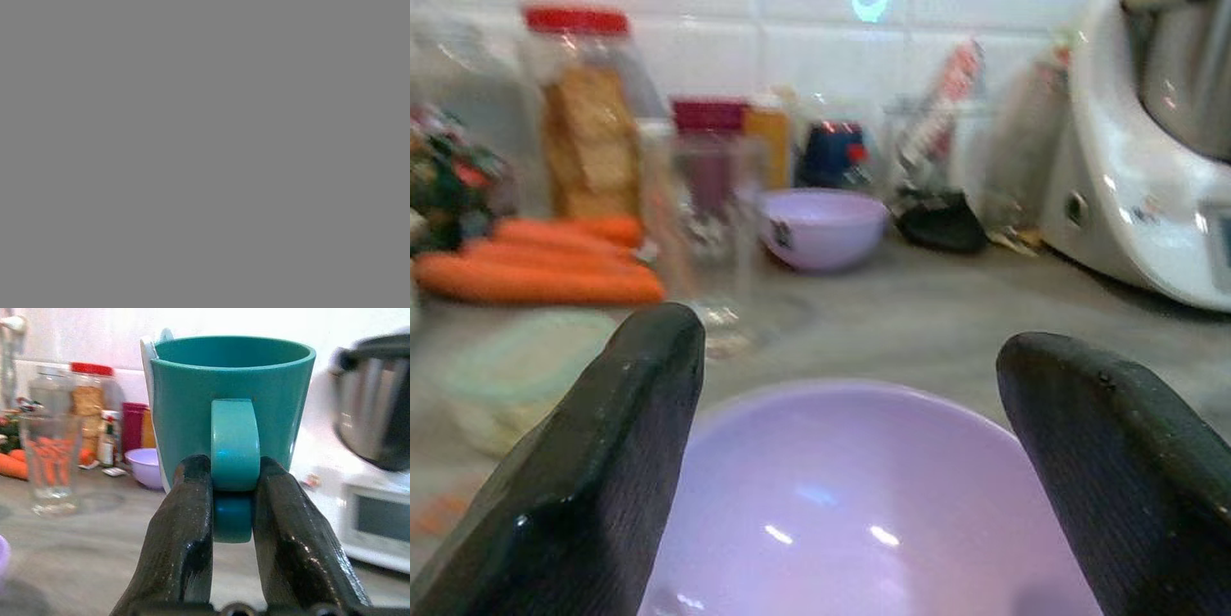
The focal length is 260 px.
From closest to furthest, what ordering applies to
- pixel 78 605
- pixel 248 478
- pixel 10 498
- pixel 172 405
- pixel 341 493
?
1. pixel 248 478
2. pixel 172 405
3. pixel 78 605
4. pixel 341 493
5. pixel 10 498

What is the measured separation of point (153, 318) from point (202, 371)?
70.3 centimetres

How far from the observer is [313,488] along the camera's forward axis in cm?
37.9

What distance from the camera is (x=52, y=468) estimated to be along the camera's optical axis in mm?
374

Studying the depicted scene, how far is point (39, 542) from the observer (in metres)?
0.325

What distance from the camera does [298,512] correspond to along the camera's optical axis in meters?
0.063

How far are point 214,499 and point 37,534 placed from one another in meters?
0.348

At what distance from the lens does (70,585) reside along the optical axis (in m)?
0.261

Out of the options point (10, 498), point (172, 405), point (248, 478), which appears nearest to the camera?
point (248, 478)

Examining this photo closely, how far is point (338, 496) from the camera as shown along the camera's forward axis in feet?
1.203

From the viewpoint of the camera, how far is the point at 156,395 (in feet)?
0.372

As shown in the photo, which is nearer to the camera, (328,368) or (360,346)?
(360,346)

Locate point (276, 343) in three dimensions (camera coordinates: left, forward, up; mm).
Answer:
(-40, 145, 65)

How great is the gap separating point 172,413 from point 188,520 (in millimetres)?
60

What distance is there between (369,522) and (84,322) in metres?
0.836

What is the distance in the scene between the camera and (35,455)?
1.189 ft

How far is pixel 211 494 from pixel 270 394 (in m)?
0.047

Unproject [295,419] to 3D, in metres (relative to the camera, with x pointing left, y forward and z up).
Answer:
(-0.040, 0.117, 0.018)

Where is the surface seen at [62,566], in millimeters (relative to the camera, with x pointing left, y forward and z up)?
(159, 287, -118)

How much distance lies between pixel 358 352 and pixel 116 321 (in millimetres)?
618

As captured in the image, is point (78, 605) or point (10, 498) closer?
point (78, 605)

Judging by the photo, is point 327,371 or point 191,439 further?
point 327,371

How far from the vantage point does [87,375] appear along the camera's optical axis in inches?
25.60
